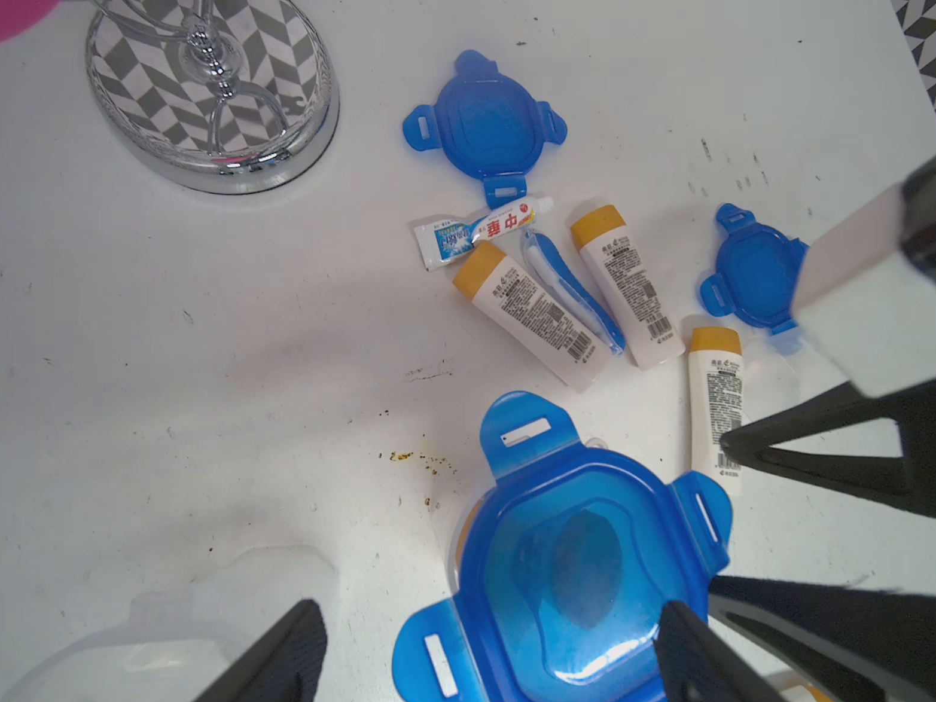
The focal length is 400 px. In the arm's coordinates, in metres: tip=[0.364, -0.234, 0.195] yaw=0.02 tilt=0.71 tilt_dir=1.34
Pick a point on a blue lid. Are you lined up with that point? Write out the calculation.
Blue lid: at (487, 121)
Going straight down, the gripper lands at: (451, 577)
Gap right in the image ≈ 0.045 m
Gap up in the image ≈ 0.281 m
Image right, in the arm's axes = (cos(yaw), sin(yaw)) = (cos(0.02), sin(0.02)) = (1.000, 0.020)
Image up, in the arm's axes = (-sin(yaw), cos(yaw)) = (-0.020, 1.000)
Move = gap right × image right + gap up × image up = 0.045 × (1.000, 0.020) + 0.281 × (-0.020, 1.000) = (0.039, 0.282) m
New position = tip + move = (0.364, -0.234) + (0.039, 0.282) = (0.403, 0.048) m
Length of the move = √(0.039² + 0.282²) = 0.285 m
Lined up (within 0.02 m)? 0.285 ≥ 0.02, so no
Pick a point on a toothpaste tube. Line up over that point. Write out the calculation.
Toothpaste tube: at (447, 237)
Going straight down, the gripper lands at: (451, 577)
Gap right in the image ≈ 0.015 m
Gap up in the image ≈ 0.187 m
Image right, in the arm's axes = (cos(yaw), sin(yaw)) = (cos(0.02), sin(0.02)) = (1.000, 0.020)
Image up, in the arm's axes = (-sin(yaw), cos(yaw)) = (-0.020, 1.000)
Move = gap right × image right + gap up × image up = 0.015 × (1.000, 0.020) + 0.187 × (-0.020, 1.000) = (0.011, 0.187) m
New position = tip + move = (0.364, -0.234) + (0.011, 0.187) = (0.375, -0.047) m
Length of the move = √(0.011² + 0.187²) = 0.187 m
Already lined up (within 0.02 m)? 0.187 ≥ 0.02, so no
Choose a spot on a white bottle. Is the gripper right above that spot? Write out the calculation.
White bottle: at (610, 255)
Going straight down, the gripper lands at: (451, 577)
Gap right in the image ≈ 0.136 m
Gap up in the image ≈ 0.181 m
Image right, in the arm's axes = (cos(yaw), sin(yaw)) = (cos(0.02), sin(0.02)) = (1.000, 0.020)
Image up, in the arm's axes = (-sin(yaw), cos(yaw)) = (-0.020, 1.000)
Move = gap right × image right + gap up × image up = 0.136 × (1.000, 0.020) + 0.181 × (-0.020, 1.000) = (0.132, 0.184) m
New position = tip + move = (0.364, -0.234) + (0.132, 0.184) = (0.496, -0.050) m
Length of the move = √(0.132² + 0.184²) = 0.226 m
Lined up (within 0.02 m)? 0.226 ≥ 0.02, so no
